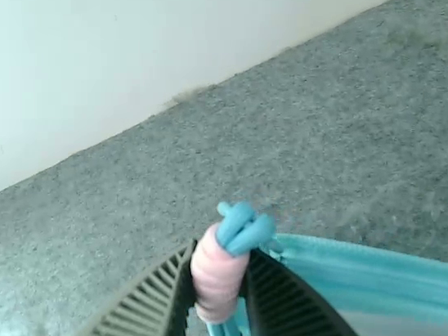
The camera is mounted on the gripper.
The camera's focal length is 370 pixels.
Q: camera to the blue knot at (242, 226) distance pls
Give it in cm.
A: 9.5 centimeters
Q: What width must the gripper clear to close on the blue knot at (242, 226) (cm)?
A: 1.4 centimeters
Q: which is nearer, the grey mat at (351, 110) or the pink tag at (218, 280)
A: The pink tag
